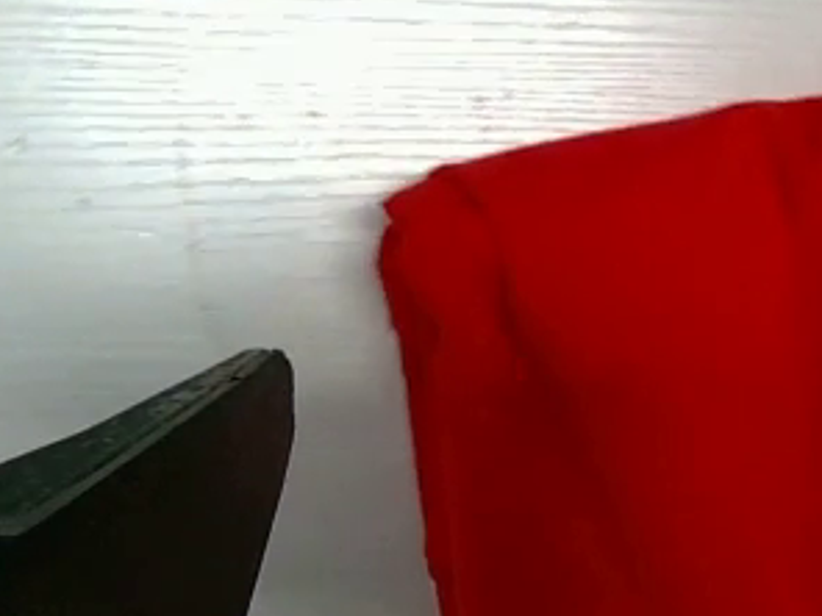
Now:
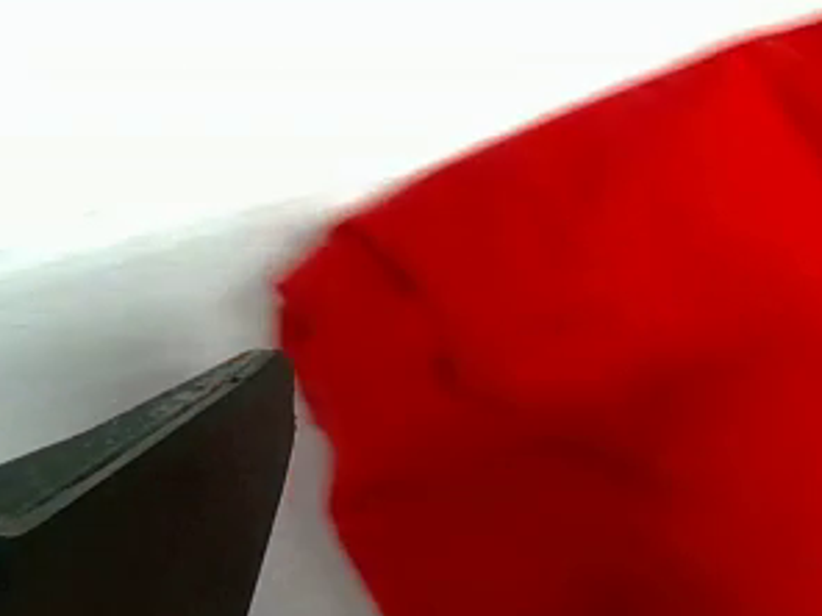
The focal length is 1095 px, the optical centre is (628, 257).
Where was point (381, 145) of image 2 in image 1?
[523, 119]
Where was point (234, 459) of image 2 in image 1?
on the gripper
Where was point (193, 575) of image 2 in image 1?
on the gripper
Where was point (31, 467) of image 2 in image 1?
on the gripper
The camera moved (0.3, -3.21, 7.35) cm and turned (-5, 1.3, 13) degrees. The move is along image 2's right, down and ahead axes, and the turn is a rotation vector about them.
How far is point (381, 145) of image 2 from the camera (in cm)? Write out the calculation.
Same point in image 1: (523, 119)
Lens distortion: small
Corrected for the turn = (523, 119) rotated by (5, -1.3, -13) degrees = (457, 52)
Disparity in y = 52 - 145 = -93 px
Pixels from centre = 52 - 257 = -205 px
Depth = (focal length * move down - pixels from centre * move ahead) / disparity = (1095 * (-3.21) - (-205) * 7.35) / (-93) = (-3514.95 - (-1506.75)) / (-93) = -2008.2 / (-93) = 21.6 cm
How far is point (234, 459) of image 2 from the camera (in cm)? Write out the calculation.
Same point in image 1: it moves with the camera, so can't triangulate
Depth by eye: about 12.9 cm
